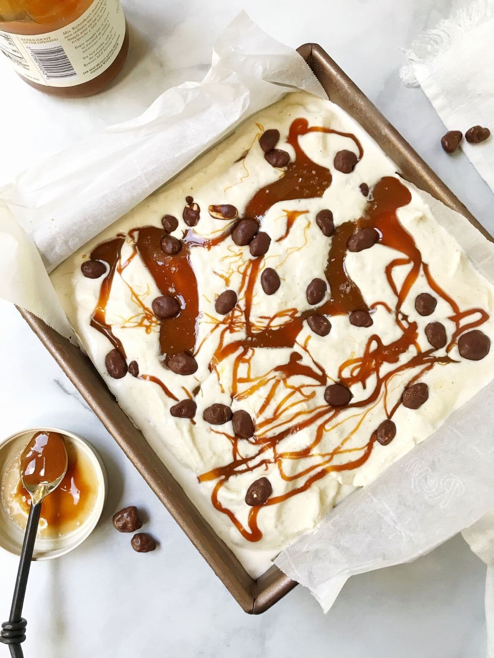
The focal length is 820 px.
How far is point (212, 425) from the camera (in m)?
0.450
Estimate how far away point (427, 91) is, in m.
0.503
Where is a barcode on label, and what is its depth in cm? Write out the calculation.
Pixel: (52, 62)
Endpoints: (28, 46), (75, 75)
Size in the image = √((75 − 28)² + (75 − 46)²) = 55 px
Actual size ≈ 2.9 cm
Depth = focal length × actual size ÷ size in the image = 820 × 2.9 ÷ 55 = 43.2 cm
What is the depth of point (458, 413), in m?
0.453
